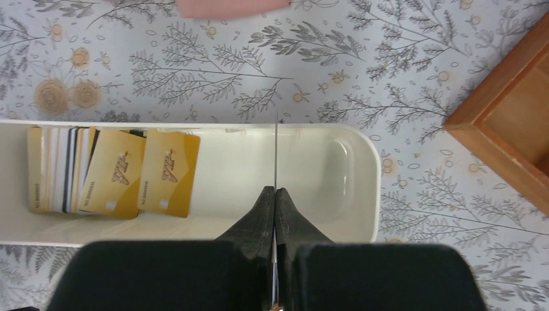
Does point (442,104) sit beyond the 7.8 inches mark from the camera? Yes.
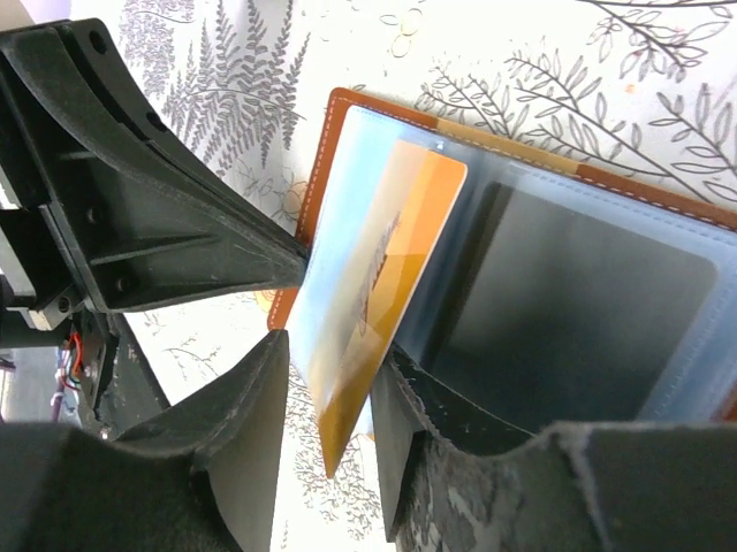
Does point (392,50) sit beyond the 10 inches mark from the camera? No.
